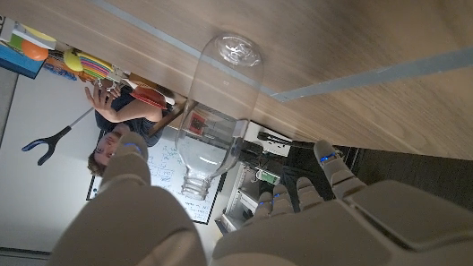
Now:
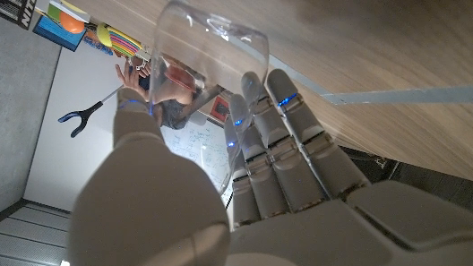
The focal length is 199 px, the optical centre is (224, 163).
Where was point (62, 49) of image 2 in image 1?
[19, 77]
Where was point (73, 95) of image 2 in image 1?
[35, 123]
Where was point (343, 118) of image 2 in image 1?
[292, 113]
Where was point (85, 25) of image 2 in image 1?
[49, 52]
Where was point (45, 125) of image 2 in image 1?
[1, 159]
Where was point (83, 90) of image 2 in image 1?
[45, 117]
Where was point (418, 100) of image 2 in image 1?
[329, 90]
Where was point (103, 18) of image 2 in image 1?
[76, 44]
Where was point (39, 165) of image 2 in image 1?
out of view
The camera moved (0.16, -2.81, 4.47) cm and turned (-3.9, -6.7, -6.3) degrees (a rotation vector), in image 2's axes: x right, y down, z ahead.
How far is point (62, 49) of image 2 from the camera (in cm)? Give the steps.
Same point in image 1: (19, 77)
Lens distortion: small, but non-square pixels can throw off triangulation
Depth ≈ 175.4 cm
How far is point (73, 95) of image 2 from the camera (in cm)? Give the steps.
Same point in image 1: (35, 123)
Lens distortion: small, but non-square pixels can throw off triangulation
Depth ≈ 185.4 cm
